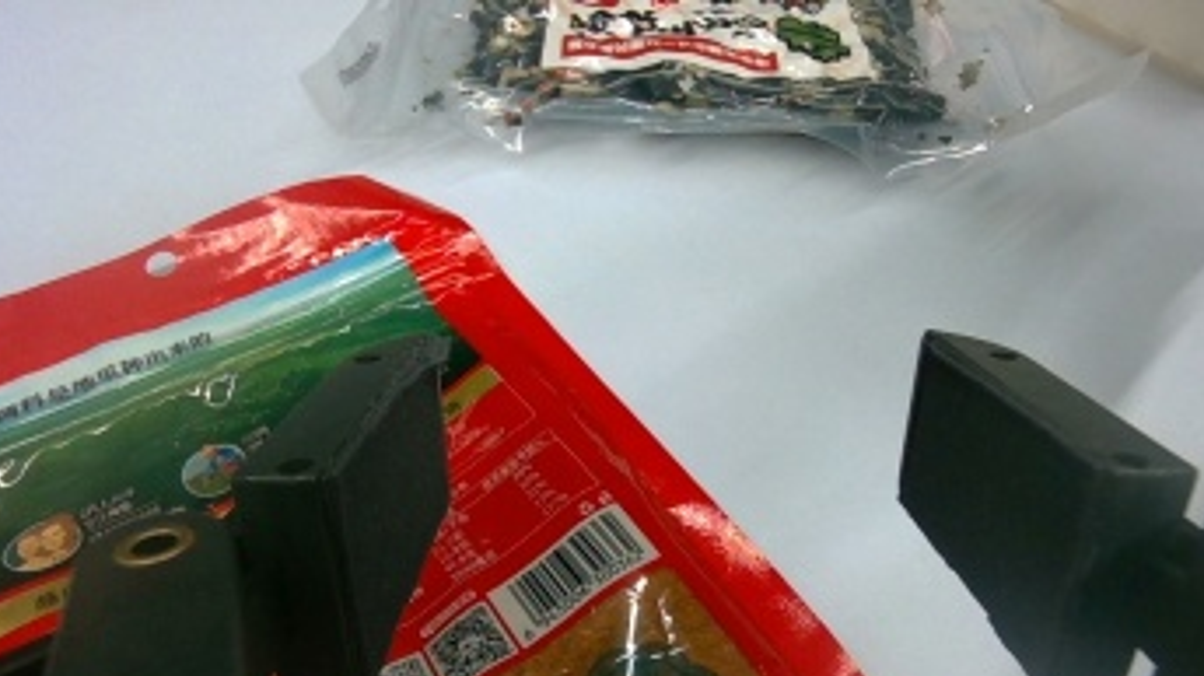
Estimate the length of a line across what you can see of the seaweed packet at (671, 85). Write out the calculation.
Actual size ≈ 31.6 cm
Edges: (306, 85), (1118, 85)
Apparent size = 1118 - 306 = 812 px
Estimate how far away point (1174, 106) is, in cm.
30.4
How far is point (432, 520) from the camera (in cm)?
10.3
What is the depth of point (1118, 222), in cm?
25.6
